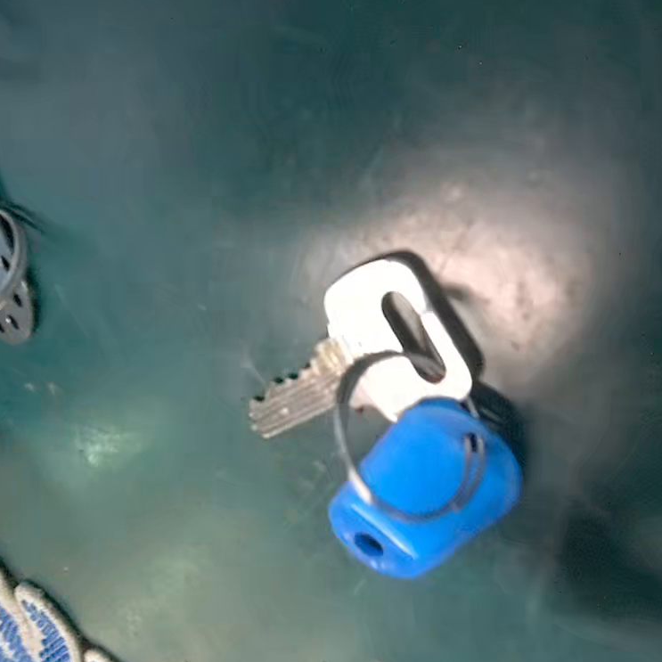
distance from camera to the blue tag:
8.9 centimeters.
true width of the blue tag:
2.0 centimeters.
real length of the blue tag:
2.9 centimeters.
